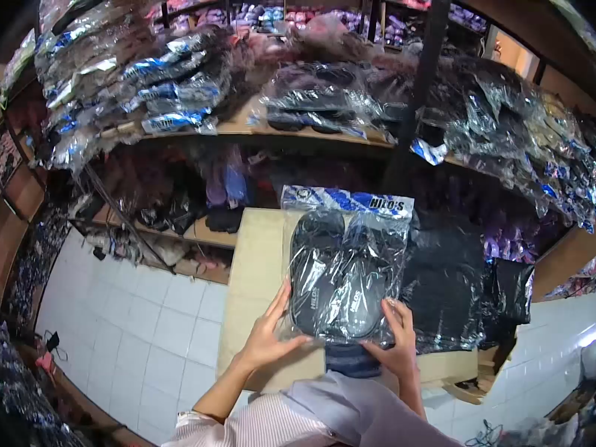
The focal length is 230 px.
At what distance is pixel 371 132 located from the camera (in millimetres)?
493

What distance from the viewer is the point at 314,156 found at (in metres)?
0.948

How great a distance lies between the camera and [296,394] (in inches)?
9.00

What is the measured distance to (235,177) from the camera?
92.8cm

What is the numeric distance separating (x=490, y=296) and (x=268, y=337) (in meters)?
0.919

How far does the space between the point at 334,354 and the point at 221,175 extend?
0.818 meters

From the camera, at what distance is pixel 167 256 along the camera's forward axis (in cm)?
134.4

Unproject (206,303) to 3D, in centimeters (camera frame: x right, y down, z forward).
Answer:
(-60.5, 51.9, 135.2)

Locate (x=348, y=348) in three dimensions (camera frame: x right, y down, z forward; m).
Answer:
(0.109, 0.275, 0.441)

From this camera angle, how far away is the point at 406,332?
30.2 cm

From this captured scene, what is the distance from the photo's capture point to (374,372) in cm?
40.7

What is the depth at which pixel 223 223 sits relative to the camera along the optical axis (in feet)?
3.139

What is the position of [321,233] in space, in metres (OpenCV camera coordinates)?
(0.040, 0.017, 0.386)

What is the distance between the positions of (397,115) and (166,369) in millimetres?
1684

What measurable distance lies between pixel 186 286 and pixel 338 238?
1380 mm

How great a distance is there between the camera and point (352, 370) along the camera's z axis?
417mm
